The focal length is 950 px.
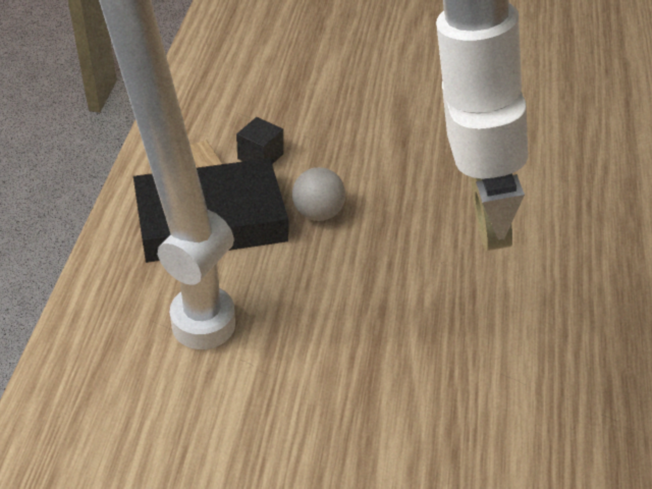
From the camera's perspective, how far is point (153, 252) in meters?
1.126

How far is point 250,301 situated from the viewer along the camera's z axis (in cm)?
110.1

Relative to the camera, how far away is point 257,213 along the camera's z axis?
114.4 centimetres

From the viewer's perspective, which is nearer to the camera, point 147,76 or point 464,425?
point 147,76

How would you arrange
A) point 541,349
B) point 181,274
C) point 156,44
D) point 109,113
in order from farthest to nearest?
point 109,113
point 541,349
point 181,274
point 156,44

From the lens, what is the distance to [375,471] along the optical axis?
95.1 centimetres

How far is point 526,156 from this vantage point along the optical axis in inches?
26.20

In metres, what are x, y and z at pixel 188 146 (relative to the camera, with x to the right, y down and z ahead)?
(-0.130, -0.093, 0.895)

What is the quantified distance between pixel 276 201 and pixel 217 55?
378mm

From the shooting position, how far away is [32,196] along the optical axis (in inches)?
98.41

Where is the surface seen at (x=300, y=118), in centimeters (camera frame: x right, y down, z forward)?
(-3.7, -17.8, 133.8)

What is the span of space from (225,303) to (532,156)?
499mm

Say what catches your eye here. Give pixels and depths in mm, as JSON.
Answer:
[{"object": "block", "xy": [260, 141], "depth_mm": 1232}, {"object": "ball", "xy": [319, 194], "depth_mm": 1149}]

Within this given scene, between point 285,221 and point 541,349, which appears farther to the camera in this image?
point 285,221

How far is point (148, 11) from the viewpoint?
796 millimetres

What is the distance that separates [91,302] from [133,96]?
1.104 feet

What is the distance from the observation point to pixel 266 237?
1.154 metres

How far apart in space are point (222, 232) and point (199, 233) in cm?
3.3
